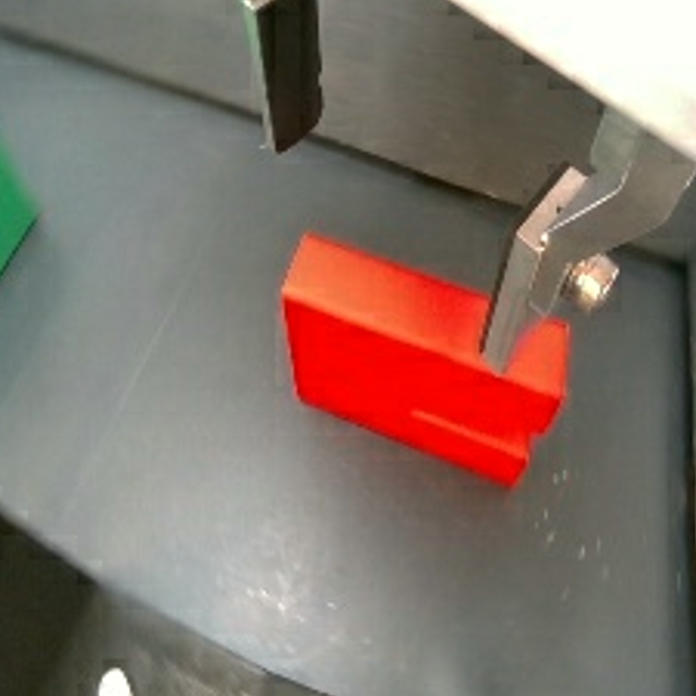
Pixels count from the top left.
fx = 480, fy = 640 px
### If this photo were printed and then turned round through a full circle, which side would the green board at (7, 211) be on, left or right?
left

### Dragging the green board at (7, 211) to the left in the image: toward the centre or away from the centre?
away from the centre

